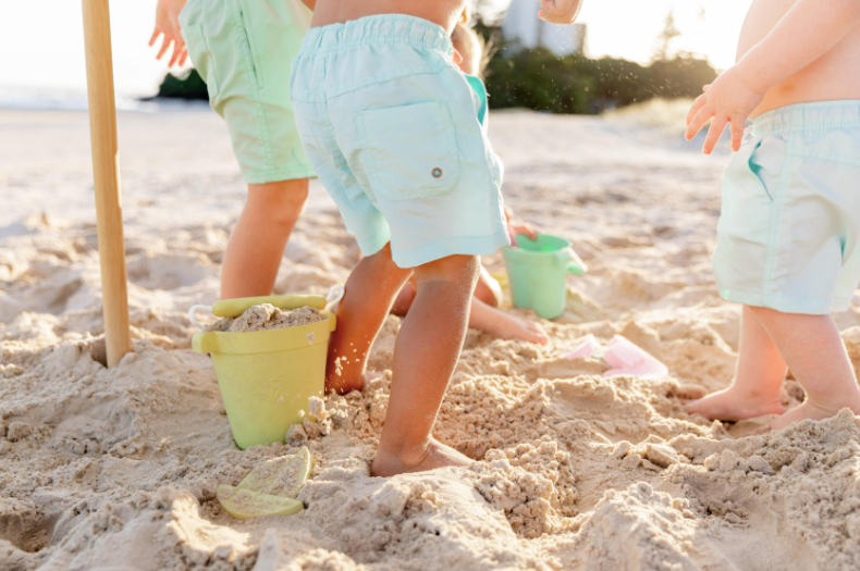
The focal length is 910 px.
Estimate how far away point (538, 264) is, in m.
1.584
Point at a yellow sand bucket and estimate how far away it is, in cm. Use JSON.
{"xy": [269, 367], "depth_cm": 106.2}
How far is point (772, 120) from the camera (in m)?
1.129
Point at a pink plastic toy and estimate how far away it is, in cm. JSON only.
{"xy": [621, 357], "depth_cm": 134.6}
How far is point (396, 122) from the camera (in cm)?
95.9
